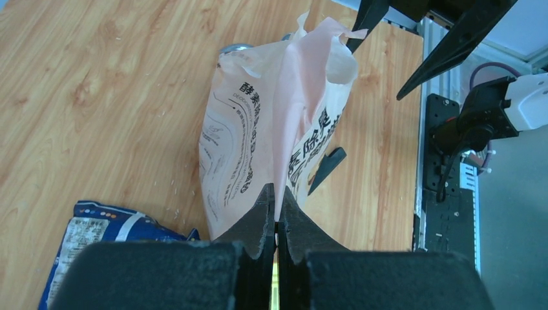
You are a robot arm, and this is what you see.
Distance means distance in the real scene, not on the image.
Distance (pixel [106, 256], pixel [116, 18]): 53.5 cm
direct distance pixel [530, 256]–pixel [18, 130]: 84.2 cm
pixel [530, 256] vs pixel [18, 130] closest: pixel [18, 130]
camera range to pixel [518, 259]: 49.3 cm
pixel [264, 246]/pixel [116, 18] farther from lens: pixel [116, 18]
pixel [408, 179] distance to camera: 49.3 cm
